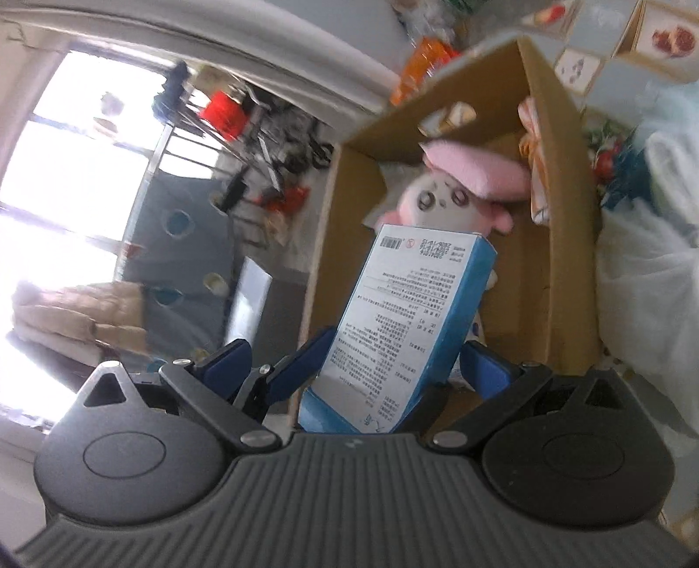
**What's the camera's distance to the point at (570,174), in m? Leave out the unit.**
0.22

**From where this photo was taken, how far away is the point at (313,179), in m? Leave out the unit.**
2.05

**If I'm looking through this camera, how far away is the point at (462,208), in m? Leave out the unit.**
0.35

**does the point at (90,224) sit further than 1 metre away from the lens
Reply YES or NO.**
YES

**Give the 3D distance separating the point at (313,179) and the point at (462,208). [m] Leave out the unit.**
1.81

